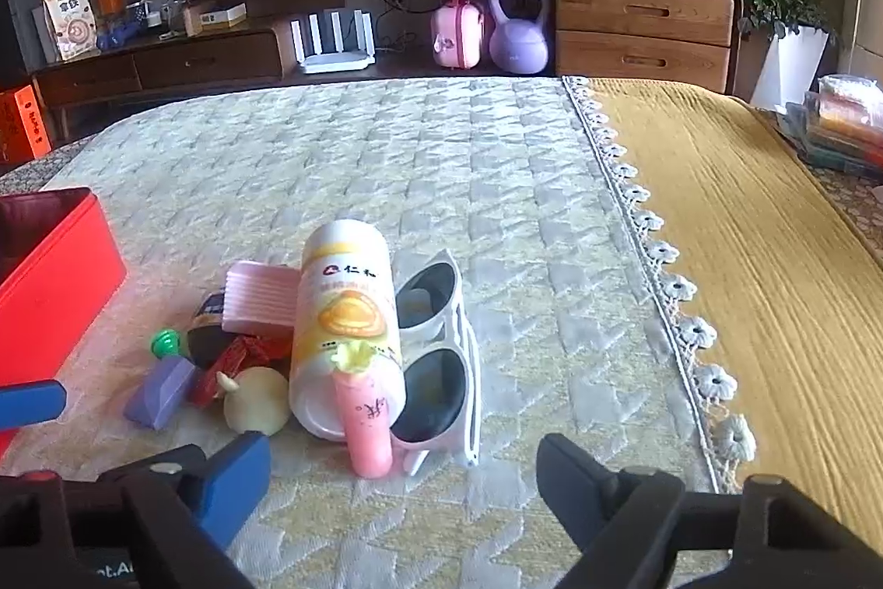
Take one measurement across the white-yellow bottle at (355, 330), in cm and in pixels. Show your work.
Actual size ≈ 4.1 cm
Edges: (295, 330), (397, 330)
Size in the image = 397 - 295 = 102 px
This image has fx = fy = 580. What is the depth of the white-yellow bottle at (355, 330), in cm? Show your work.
Depth = focal length · actual size / size in the image = 580 · 4.1 / 102 = 23.3 cm
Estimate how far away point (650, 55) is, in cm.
138.0
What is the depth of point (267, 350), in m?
0.25
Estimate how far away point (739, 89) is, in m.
1.38
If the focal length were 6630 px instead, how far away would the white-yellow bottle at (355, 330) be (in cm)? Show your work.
Depth = focal length · actual size / size in the image = 6630 · 4.1 / 102 = 266.5 cm
